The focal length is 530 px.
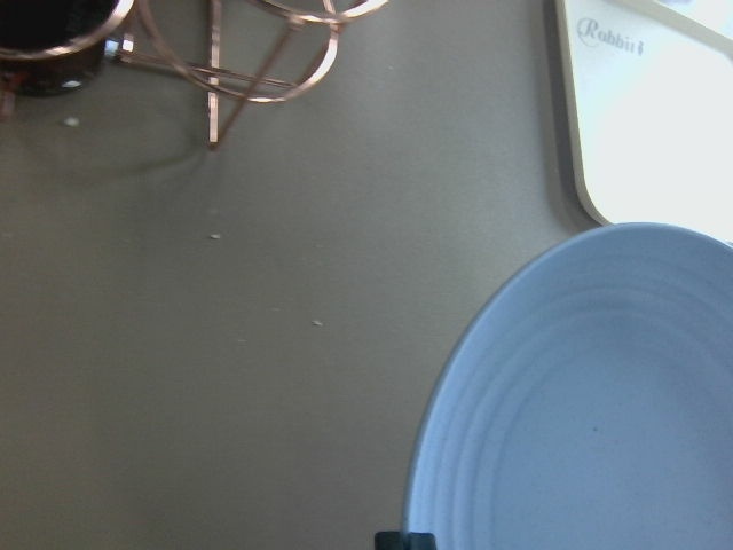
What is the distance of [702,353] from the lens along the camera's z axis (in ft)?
0.726

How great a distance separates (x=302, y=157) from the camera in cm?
29.6

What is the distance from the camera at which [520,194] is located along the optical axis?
1.227ft

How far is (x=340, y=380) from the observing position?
0.278 m

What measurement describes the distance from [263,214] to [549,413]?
168 millimetres

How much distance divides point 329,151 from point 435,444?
19.1cm

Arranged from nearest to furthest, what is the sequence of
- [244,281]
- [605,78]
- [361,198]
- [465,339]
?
[465,339] < [244,281] < [361,198] < [605,78]

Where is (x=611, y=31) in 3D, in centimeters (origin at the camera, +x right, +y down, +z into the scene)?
(20.7, -20.9, 45.0)

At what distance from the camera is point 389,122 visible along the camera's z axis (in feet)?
1.083

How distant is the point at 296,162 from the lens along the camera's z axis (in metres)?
0.294

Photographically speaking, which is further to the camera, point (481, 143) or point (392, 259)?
point (481, 143)

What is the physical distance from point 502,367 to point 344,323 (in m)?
0.117

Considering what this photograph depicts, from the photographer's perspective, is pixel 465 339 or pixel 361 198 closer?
pixel 465 339

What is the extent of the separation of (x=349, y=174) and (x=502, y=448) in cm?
17.8

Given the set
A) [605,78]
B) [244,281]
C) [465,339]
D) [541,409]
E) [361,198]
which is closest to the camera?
[465,339]

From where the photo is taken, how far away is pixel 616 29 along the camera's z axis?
0.454 metres

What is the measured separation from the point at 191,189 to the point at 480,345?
0.169 m

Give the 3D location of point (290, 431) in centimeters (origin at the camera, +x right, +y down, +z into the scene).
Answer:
(-3.8, 7.5, 26.1)

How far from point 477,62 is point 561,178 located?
10.6 centimetres

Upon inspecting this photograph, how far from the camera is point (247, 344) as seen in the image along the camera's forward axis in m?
0.261

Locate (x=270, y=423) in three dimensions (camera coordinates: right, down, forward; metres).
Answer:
(-0.047, 0.070, 0.258)

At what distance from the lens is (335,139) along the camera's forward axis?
0.308 meters

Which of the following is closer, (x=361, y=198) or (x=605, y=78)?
(x=361, y=198)
